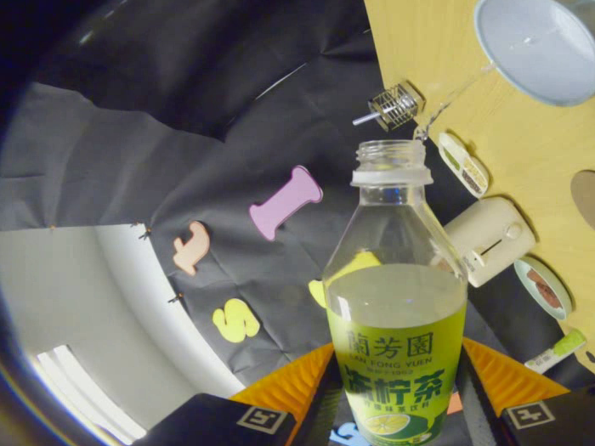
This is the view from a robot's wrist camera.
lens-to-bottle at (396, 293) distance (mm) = 86
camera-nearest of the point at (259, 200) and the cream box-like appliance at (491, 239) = cream box-like appliance at (491, 239)
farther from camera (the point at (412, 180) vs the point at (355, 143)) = point at (355, 143)
